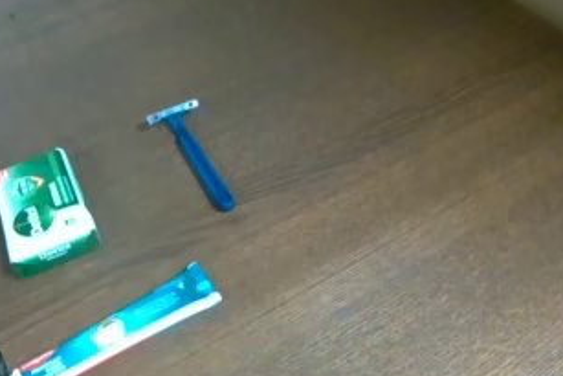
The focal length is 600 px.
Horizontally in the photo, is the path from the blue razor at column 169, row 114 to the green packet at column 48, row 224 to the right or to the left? left
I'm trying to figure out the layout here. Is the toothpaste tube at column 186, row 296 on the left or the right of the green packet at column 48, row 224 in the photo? right
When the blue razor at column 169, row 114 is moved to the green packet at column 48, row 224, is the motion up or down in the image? down
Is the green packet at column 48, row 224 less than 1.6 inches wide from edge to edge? No
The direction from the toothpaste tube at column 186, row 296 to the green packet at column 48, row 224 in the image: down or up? up
